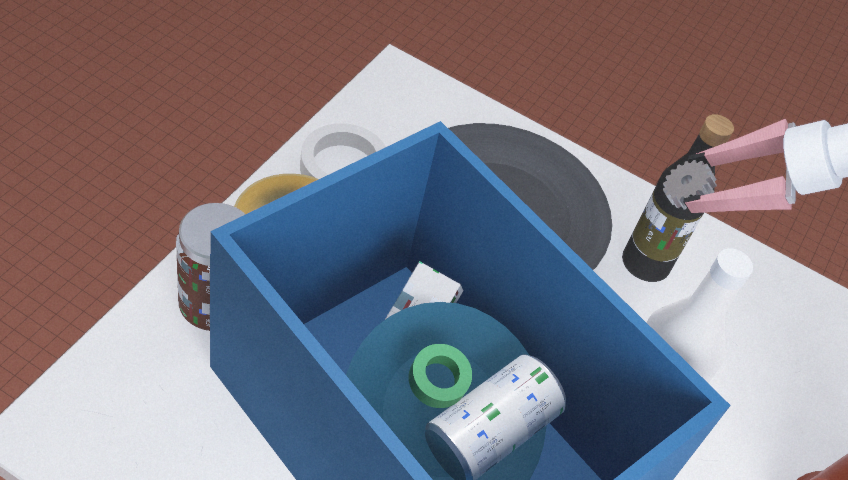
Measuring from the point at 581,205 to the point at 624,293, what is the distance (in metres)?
0.126

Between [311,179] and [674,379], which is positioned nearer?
[674,379]

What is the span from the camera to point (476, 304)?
43.21 inches

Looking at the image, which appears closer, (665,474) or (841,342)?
(665,474)

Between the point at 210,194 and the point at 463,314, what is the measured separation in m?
1.441

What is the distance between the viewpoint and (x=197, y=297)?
1043 mm

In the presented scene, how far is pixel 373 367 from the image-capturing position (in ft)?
3.190

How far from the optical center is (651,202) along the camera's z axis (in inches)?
45.74

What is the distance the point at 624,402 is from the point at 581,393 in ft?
0.192

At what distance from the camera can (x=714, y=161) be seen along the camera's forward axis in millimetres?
1044

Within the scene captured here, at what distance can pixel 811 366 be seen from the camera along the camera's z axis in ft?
3.903

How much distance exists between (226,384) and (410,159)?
0.951ft

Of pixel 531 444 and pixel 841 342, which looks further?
pixel 841 342

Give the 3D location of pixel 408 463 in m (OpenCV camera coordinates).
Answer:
(-0.012, 0.168, 0.791)

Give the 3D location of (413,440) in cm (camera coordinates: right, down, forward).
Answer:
(-1.0, 18.7, 97.8)

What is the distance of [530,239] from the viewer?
97.2 centimetres

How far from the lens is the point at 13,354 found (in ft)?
6.647
